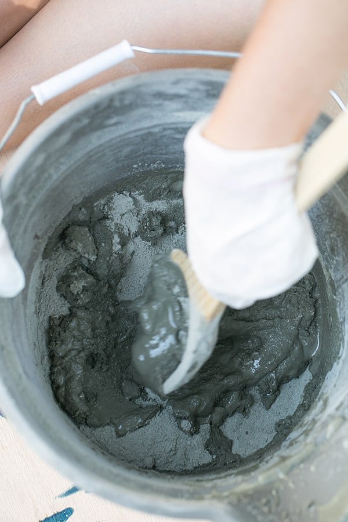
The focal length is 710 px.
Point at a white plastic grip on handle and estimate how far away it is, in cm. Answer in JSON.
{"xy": [82, 71], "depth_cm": 55.6}
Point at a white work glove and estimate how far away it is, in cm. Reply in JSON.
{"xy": [244, 220], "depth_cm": 49.4}
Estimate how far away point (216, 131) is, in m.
0.470
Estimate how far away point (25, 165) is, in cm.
55.5
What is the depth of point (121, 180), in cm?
67.5
